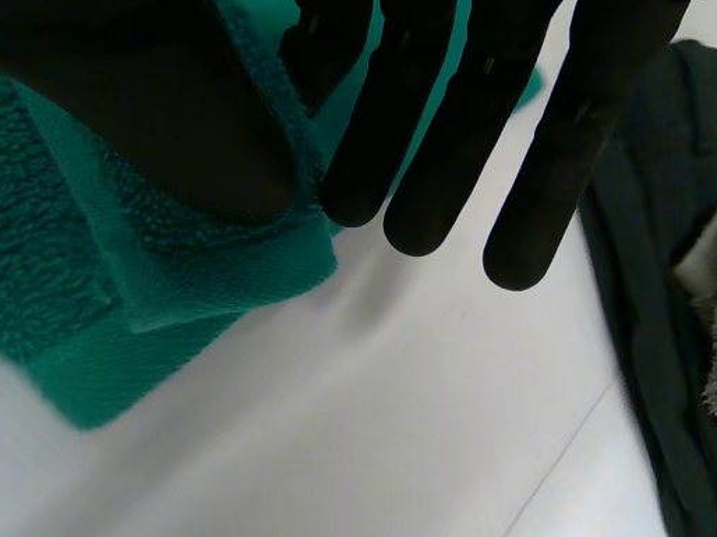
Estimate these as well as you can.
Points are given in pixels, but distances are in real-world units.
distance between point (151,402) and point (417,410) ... 3.7in.
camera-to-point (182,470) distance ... 6.0in.
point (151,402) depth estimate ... 5.9in.
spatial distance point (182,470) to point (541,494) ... 6.0in.
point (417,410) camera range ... 7.8in.
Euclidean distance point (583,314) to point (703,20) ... 12.0in.
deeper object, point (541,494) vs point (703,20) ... Point (703,20).
